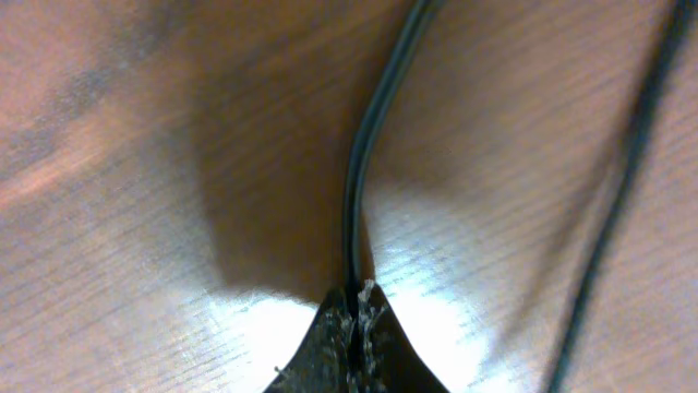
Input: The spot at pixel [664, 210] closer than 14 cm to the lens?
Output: yep
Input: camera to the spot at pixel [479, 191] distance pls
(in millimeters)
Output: It's about 91 mm away.
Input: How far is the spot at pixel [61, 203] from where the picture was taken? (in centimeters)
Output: It's 8.8 cm away.
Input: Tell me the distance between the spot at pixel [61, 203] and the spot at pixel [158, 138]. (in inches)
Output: roughly 1.2 in
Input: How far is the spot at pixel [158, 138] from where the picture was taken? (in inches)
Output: The depth is 3.3 in.
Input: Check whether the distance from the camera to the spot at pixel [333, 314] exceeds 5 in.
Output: nope
